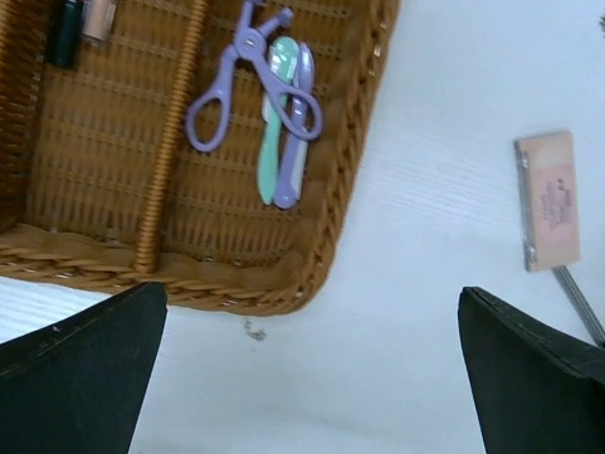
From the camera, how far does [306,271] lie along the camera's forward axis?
0.287 m

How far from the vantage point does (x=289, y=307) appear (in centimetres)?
28.6

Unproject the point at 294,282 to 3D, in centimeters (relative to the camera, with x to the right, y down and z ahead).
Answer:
(-0.4, 3.2, 28.7)

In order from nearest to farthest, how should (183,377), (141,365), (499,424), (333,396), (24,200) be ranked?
1. (499,424)
2. (141,365)
3. (24,200)
4. (183,377)
5. (333,396)

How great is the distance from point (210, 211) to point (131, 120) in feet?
0.242

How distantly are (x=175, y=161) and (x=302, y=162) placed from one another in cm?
8.0

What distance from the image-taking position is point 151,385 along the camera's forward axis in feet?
1.117

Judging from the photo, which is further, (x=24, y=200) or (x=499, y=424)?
(x=24, y=200)

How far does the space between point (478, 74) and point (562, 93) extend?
0.241 ft

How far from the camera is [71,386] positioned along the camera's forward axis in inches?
3.83

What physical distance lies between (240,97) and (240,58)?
24mm

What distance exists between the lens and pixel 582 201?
0.384 meters

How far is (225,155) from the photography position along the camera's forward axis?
319 millimetres

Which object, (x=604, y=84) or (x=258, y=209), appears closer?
(x=258, y=209)

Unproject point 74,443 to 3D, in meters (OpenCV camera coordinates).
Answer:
(-0.046, 0.043, 0.099)

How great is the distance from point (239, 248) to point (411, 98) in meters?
0.159

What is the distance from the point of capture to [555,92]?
0.366 metres

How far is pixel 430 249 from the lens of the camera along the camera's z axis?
0.365m

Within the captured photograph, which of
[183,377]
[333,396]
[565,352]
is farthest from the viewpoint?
[333,396]

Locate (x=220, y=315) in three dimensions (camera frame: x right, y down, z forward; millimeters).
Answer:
(-56, 61, 342)

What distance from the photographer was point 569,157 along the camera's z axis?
1.206 ft

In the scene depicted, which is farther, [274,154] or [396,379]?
[396,379]

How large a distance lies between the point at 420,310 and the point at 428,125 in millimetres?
138
